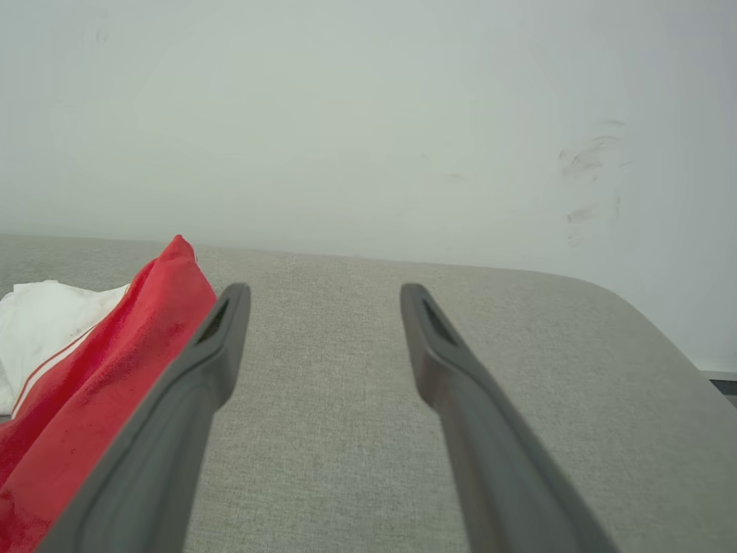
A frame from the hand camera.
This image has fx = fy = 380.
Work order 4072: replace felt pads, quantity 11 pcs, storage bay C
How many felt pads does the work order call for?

11 pcs

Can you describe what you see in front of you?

I see a grey, fabric-like surface with a pale wall behind it, and my two gripper fingers reaching in from the bottom. On the left there is some red and white cloth, and the wall has a few smudges on its right side.

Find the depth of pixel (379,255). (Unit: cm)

68

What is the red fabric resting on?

The red fabric is resting on the grey surface.

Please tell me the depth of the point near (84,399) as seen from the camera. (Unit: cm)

19

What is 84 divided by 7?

84 divided by 7 is 12.

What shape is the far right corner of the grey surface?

It is rounded.

